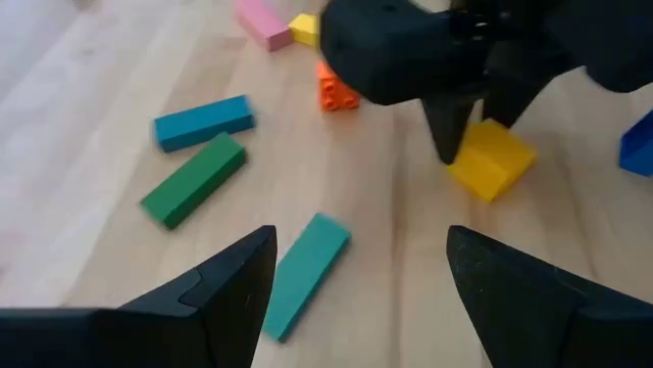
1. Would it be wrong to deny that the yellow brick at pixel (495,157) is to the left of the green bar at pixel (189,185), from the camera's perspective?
no
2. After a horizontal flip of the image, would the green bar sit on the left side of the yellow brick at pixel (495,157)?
no
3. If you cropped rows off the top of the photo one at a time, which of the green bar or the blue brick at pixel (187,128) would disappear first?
the blue brick
